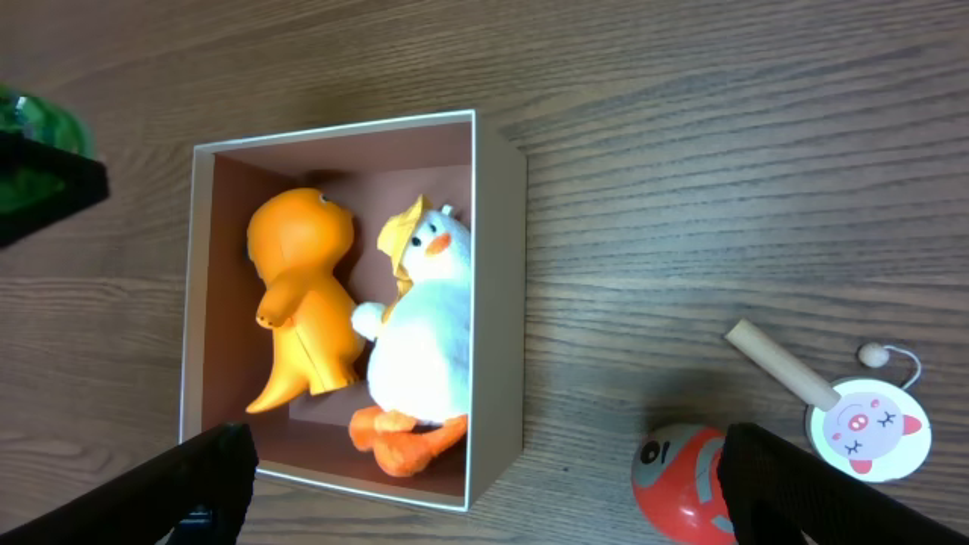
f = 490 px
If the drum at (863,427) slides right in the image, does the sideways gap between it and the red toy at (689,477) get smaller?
no
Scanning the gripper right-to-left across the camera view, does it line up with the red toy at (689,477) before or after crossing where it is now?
before
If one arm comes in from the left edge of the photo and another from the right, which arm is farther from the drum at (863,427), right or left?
left
